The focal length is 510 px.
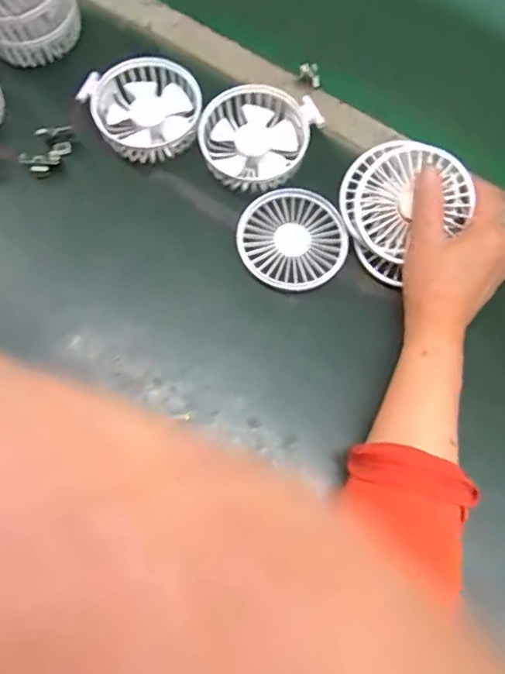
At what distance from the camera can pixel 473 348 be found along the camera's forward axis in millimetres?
404

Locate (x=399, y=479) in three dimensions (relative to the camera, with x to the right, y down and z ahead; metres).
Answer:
(0.089, 0.087, 0.313)

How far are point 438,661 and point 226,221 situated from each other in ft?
1.098

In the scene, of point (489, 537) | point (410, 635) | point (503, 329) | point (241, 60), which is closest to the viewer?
point (410, 635)

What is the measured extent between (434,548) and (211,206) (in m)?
0.304

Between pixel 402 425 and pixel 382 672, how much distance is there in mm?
140

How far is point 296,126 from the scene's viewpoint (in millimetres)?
441

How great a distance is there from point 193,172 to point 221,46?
0.154 metres

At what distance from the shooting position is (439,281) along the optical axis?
0.361 m

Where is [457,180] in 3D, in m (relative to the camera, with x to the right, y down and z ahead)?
(0.152, -0.116, 0.381)

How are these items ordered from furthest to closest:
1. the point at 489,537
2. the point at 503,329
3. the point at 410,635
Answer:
the point at 503,329, the point at 489,537, the point at 410,635

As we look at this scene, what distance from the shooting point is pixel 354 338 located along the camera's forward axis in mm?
425

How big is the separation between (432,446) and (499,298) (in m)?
0.157

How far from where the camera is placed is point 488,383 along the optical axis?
1.310 ft

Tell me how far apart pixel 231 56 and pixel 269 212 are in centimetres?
17.5

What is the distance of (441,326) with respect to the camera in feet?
1.172

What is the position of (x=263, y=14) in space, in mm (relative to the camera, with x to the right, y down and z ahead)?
(15, -422, 671)

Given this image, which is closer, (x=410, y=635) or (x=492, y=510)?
(x=410, y=635)

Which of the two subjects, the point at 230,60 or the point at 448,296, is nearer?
the point at 448,296

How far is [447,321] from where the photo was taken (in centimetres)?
35.8

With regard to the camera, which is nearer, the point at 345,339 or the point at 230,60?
the point at 345,339

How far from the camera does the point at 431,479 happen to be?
315 millimetres

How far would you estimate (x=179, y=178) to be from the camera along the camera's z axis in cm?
43.2
